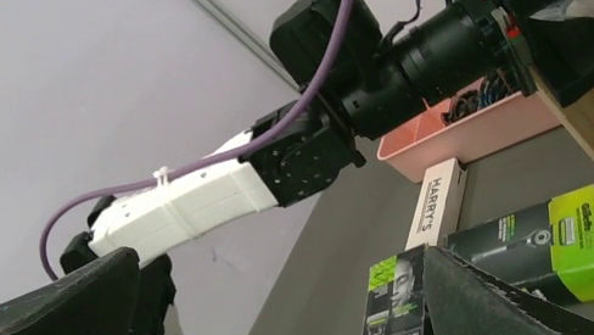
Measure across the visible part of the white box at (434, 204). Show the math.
Physical size ≈ 6.0 cm
Edge pixels: (419, 201), (459, 211)
Apparent size = √((459 − 419)² + (211 − 201)²) = 41 px
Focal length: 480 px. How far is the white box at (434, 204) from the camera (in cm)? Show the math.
Distance = focal length × physical size ÷ apparent size = 480 × 6.0 ÷ 41 = 70.2 cm
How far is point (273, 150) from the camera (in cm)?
36.4
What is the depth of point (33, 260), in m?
0.856
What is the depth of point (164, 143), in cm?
101.2
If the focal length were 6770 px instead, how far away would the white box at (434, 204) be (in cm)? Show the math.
Distance = focal length × physical size ÷ apparent size = 6770 × 6.0 ÷ 41 = 990.7 cm
